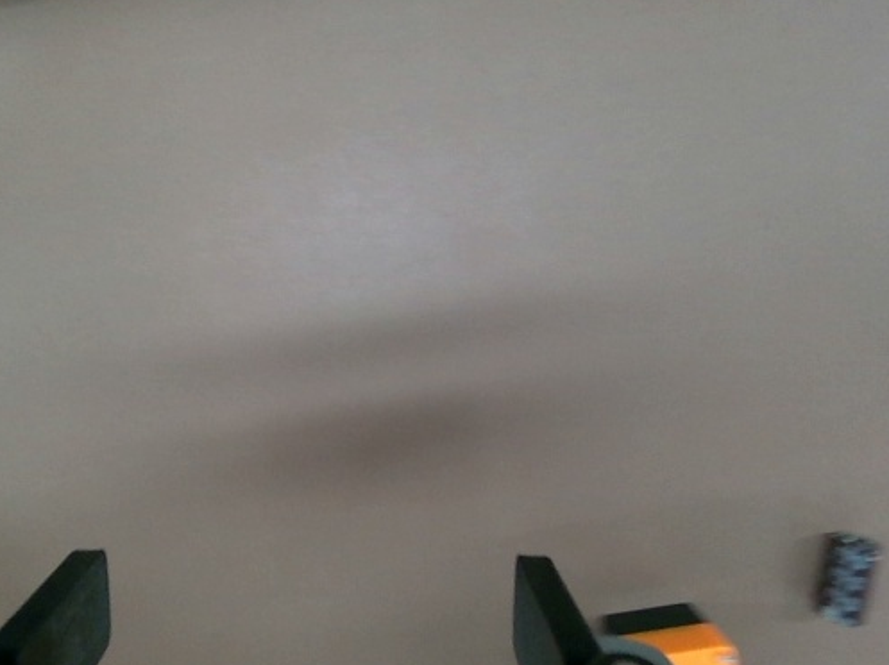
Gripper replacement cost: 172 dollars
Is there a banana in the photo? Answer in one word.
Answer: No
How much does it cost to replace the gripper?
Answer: Replacing the gripper costs 172 dollars.
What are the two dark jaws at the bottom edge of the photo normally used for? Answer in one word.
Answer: Gripping
Estimate the physical length of the small dark block at [850, 580] from the picture.
Answer: 2.7 inches
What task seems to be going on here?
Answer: A gripper seems to be moving over a plain surface to handle small objects.
